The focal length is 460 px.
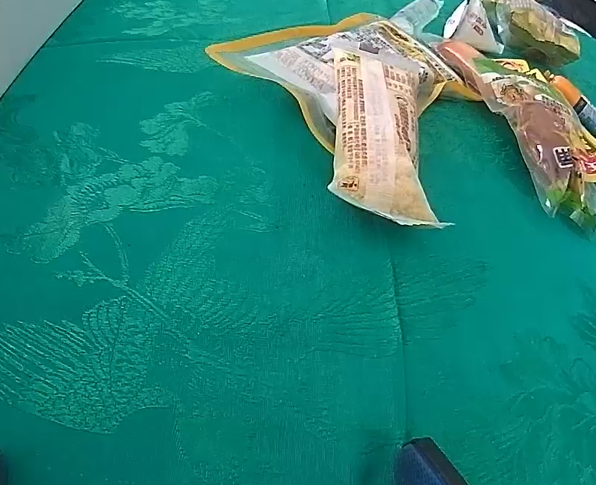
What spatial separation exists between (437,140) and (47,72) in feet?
0.695

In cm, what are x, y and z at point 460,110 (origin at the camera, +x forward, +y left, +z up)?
(25.1, -9.7, 7.8)

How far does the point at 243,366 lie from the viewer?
12.2 centimetres

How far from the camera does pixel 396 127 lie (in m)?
0.166

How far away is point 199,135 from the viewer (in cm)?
19.1

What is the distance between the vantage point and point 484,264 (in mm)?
167

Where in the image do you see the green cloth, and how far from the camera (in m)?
(190, 283), 0.137 m

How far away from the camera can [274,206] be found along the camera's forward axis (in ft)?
0.548

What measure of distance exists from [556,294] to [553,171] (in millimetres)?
65

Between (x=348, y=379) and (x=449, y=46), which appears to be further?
(x=449, y=46)

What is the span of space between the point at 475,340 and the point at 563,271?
0.225 feet

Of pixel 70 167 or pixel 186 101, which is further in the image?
pixel 186 101

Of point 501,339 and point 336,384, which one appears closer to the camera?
point 336,384

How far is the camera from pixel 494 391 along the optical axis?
0.130 m

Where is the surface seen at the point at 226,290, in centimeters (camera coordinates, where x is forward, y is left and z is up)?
(13.8, 2.2, -1.4)

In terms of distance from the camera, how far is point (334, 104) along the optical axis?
7.55 inches

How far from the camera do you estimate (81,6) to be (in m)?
0.305

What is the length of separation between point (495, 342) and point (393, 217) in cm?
5.4
